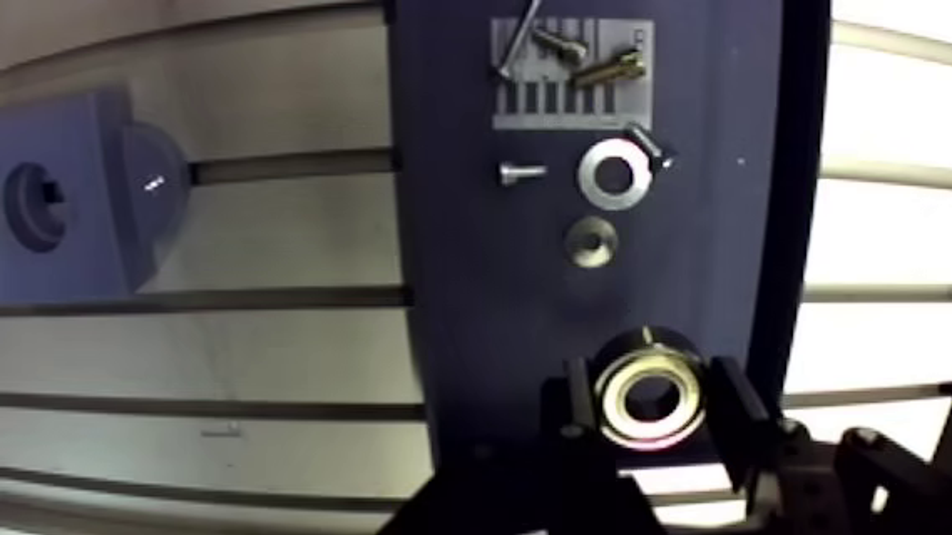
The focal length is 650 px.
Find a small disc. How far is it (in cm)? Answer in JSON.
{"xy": [588, 243], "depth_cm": 21.3}
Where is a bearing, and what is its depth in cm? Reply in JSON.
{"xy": [614, 402], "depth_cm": 17.5}
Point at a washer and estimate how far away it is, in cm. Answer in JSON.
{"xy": [588, 173], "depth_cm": 20.0}
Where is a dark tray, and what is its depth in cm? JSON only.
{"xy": [454, 251], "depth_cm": 21.4}
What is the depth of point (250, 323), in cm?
22.9
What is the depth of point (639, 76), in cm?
18.4
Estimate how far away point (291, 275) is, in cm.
22.1
